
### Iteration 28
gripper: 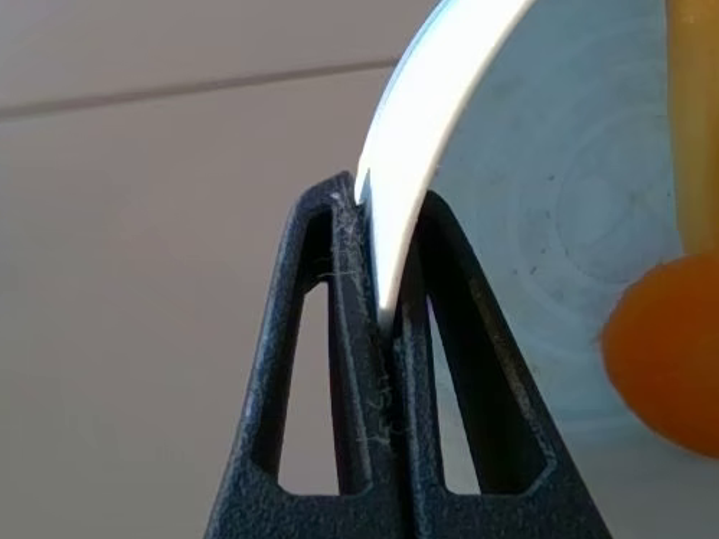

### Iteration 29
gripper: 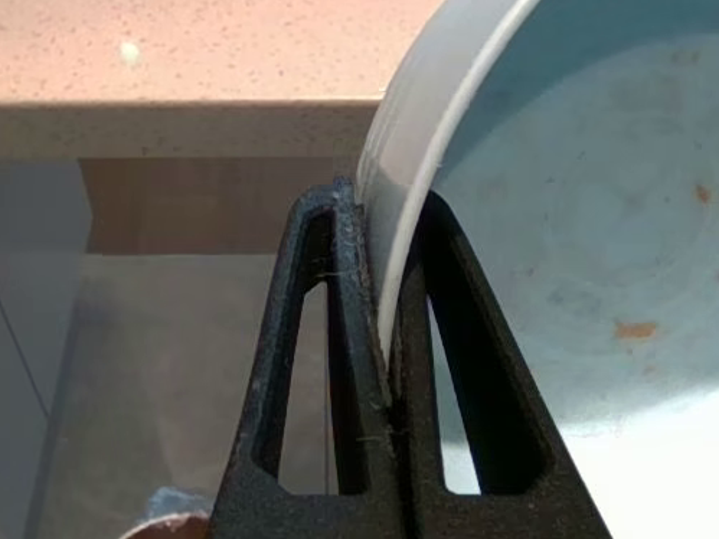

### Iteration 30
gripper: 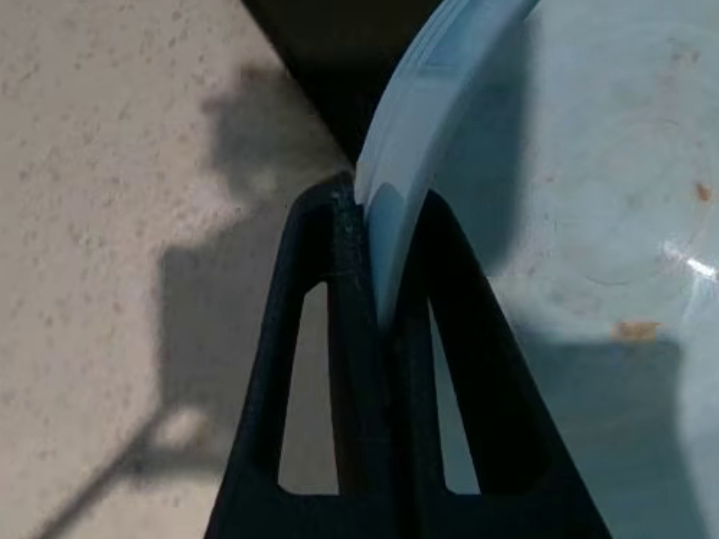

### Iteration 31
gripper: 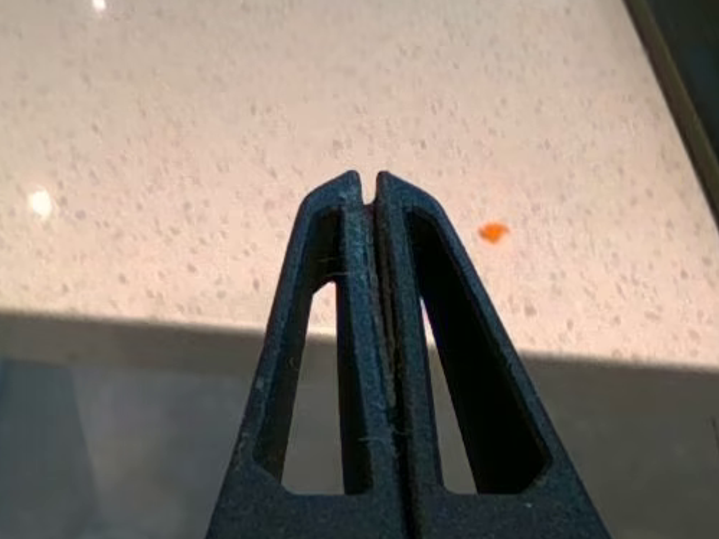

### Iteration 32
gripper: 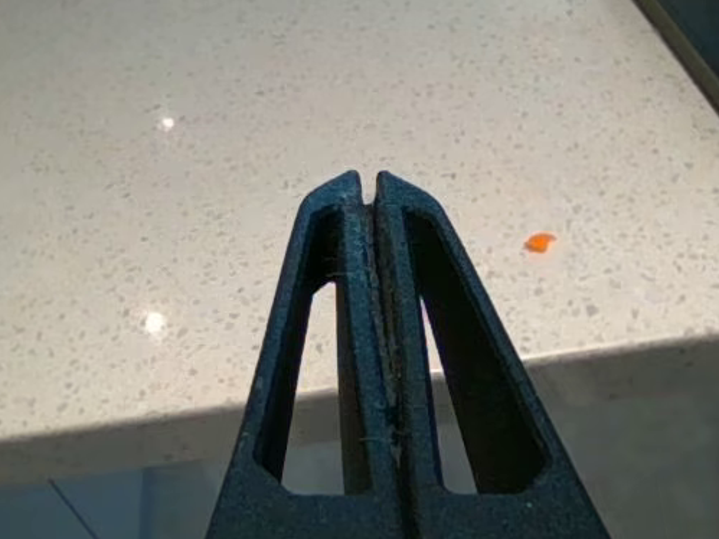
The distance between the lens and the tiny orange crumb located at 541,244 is 38.4 cm.
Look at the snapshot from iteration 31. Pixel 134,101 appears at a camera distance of 39.9 cm.
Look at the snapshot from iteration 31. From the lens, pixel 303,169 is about 39.0 cm away.
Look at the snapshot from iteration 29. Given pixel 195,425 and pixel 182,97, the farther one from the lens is pixel 195,425.
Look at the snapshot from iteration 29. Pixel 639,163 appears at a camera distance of 20.5 cm.
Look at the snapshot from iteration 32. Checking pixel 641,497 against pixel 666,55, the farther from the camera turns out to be pixel 641,497.
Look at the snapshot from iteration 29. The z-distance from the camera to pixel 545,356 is 21.2 cm.
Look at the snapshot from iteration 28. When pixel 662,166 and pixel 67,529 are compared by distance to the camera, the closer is pixel 662,166.
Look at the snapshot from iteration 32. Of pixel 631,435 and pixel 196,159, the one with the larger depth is pixel 631,435.
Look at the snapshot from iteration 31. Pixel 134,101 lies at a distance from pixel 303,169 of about 8.1 cm.
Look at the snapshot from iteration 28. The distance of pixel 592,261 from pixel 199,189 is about 21.0 cm.
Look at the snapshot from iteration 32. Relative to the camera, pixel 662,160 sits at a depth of 40.5 cm.
